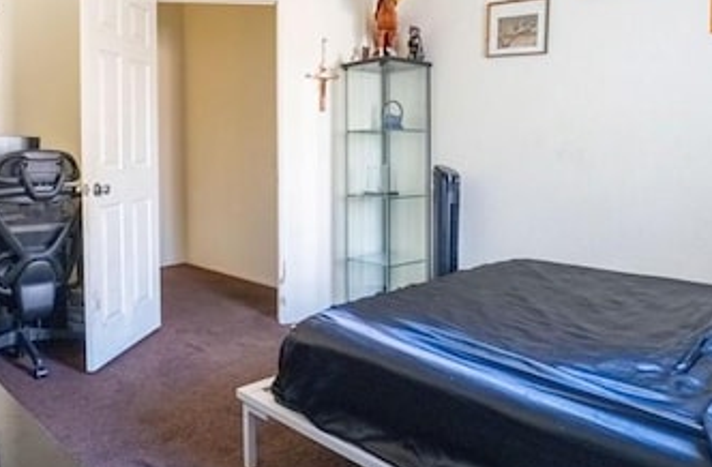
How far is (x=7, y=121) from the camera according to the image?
11.9 feet

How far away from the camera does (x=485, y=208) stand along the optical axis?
3.69 metres

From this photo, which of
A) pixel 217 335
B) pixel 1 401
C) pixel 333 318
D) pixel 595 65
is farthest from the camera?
pixel 217 335

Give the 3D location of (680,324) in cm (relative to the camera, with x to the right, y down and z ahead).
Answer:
(105, 29, 203)

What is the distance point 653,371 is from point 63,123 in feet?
11.1

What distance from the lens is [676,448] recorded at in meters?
1.29

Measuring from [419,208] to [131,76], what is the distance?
1788 millimetres

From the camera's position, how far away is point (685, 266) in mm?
2965

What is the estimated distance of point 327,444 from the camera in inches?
76.6

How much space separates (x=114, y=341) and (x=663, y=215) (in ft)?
9.06

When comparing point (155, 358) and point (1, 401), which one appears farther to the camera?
point (155, 358)

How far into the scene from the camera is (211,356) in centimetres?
347

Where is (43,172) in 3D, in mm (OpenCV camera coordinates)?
(-1424, -291, 3145)

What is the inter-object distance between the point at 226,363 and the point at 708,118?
2.59 m

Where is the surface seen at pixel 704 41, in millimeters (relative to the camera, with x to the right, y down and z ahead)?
(1596, -877, 2792)

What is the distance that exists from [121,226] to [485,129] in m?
2.02

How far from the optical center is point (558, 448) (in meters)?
1.43

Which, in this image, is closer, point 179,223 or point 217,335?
point 217,335

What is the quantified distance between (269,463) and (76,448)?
723mm

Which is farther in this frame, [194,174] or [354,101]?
[194,174]

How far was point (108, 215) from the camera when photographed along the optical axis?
3339 millimetres

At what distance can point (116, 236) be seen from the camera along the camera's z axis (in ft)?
11.3

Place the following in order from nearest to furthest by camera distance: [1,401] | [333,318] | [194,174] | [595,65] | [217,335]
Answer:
[1,401]
[333,318]
[595,65]
[217,335]
[194,174]
